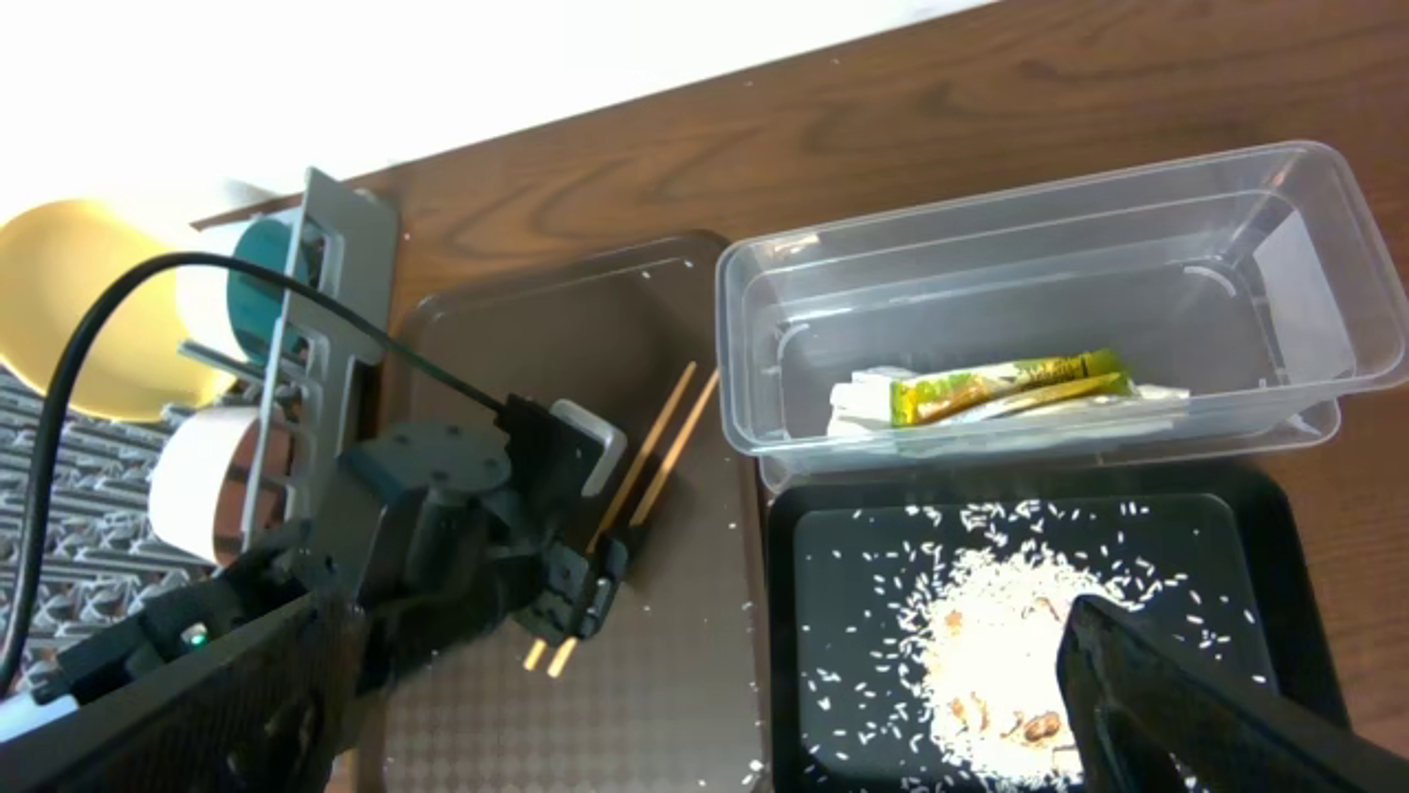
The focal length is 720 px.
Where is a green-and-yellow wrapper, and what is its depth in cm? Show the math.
Location: (932, 397)
Edge pixels: (891, 406), (1120, 360)
Size in pixels = sqrt((1120 - 891)^2 + (406 - 360)^2) = 234 px
Real size: about 13.1 cm
Depth = focal length * real size / size in pixels = 720 * 13.1 / 234 = 40.3 cm
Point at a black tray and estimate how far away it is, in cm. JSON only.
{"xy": [1220, 496], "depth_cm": 39.4}
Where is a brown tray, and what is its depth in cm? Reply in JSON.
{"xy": [584, 331], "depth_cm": 56.3}
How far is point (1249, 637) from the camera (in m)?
0.369
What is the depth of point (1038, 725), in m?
0.383
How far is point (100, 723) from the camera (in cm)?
6.1
